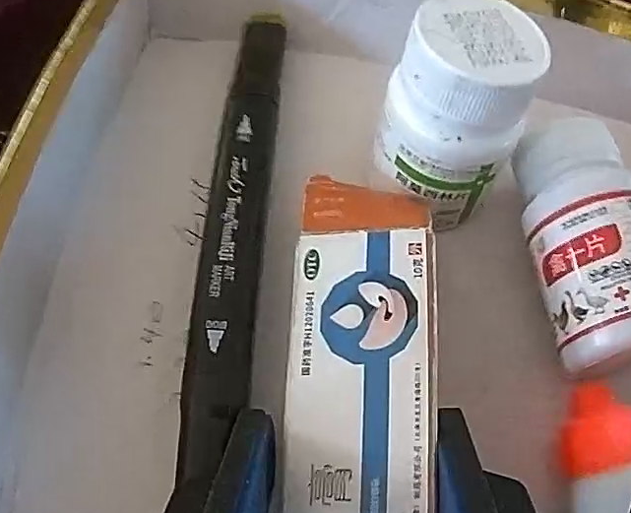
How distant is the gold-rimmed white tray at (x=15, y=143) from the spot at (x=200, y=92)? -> ~6.4cm
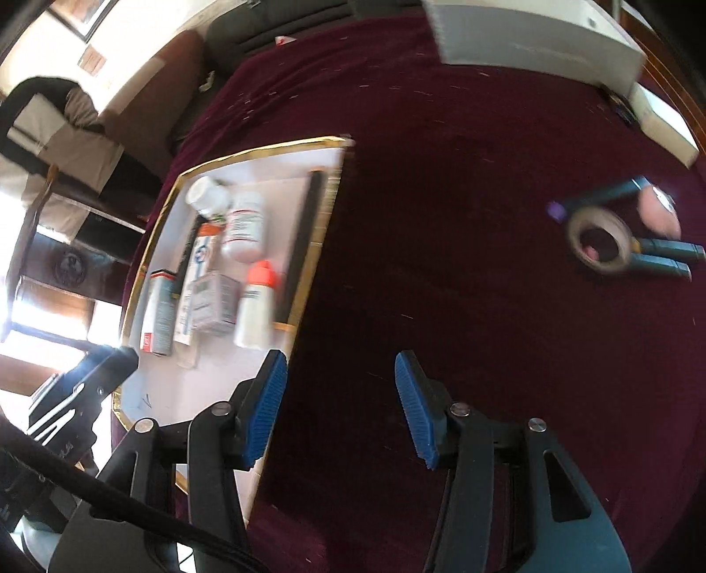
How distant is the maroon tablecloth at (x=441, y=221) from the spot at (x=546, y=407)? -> ~16.0cm
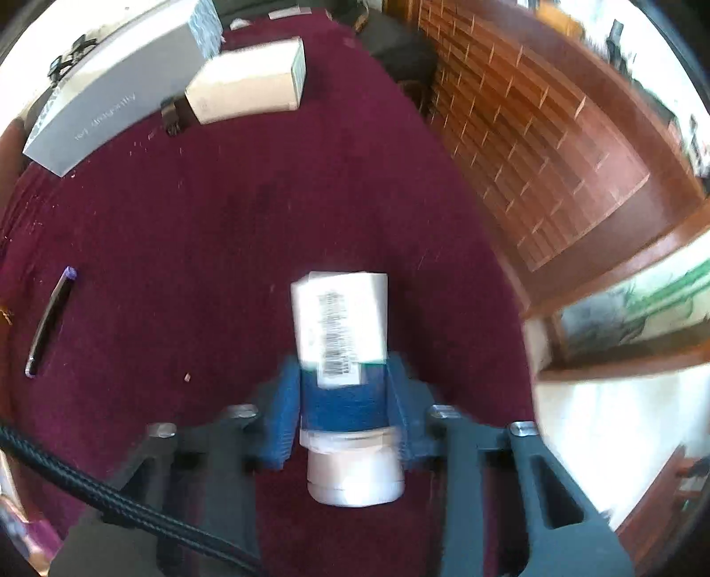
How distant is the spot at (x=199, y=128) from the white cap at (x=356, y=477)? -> ~30.6cm
